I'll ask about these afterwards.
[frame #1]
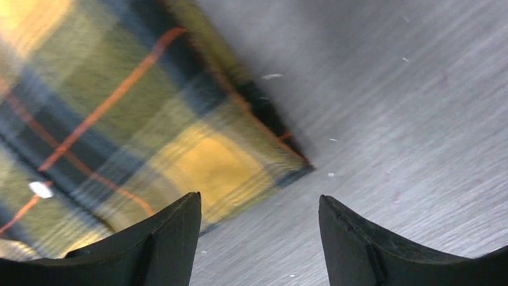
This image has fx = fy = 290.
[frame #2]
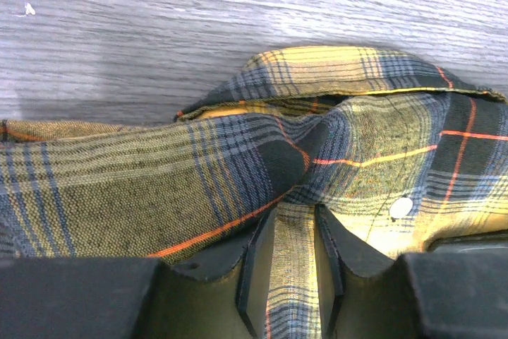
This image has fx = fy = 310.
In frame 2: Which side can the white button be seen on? right
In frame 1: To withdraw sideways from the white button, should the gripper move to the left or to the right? right
